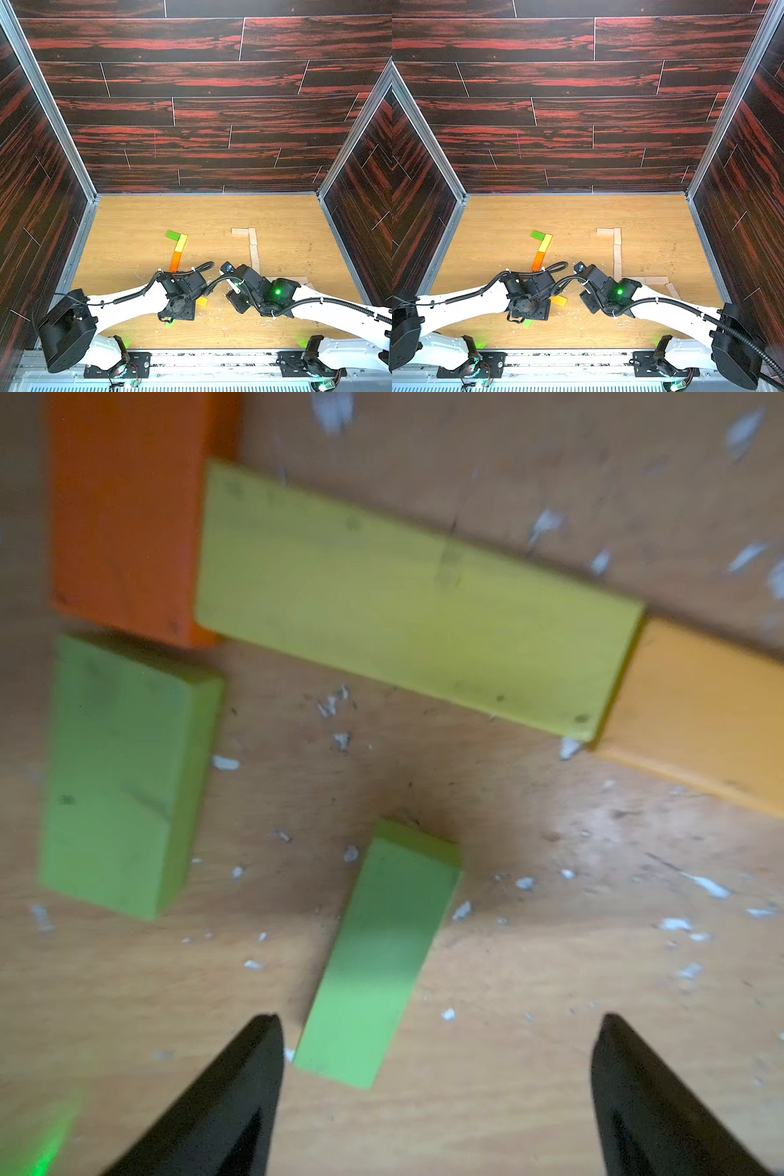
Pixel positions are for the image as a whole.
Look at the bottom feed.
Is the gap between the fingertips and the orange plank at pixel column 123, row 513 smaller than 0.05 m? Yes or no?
no

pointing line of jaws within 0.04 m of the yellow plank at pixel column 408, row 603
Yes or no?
no

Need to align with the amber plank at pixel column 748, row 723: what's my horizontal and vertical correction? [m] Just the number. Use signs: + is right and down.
[0.069, -0.057]

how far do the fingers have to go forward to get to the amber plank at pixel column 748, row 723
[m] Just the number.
0.028

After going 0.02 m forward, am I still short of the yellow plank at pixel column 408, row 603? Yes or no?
yes

